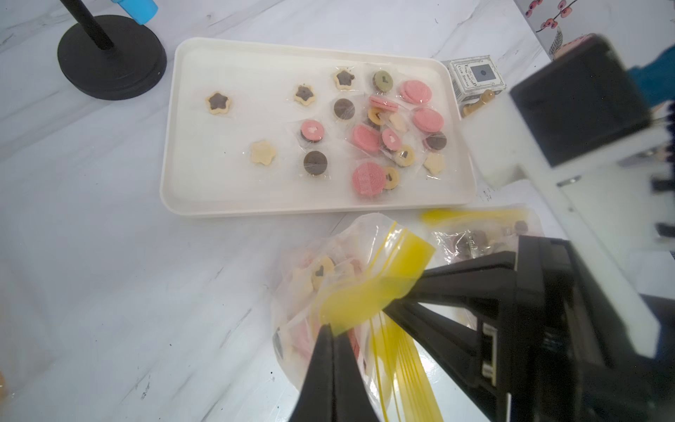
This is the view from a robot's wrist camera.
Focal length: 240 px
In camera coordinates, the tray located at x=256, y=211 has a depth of 27.3 centimetres.
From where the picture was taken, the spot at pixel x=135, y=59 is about 29.2 centimetres away.
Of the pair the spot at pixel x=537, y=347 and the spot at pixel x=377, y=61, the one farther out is the spot at pixel x=377, y=61.
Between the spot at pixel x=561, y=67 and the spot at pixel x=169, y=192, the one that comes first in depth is the spot at pixel x=561, y=67.
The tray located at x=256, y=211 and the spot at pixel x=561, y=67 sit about 26.1 centimetres from each other.
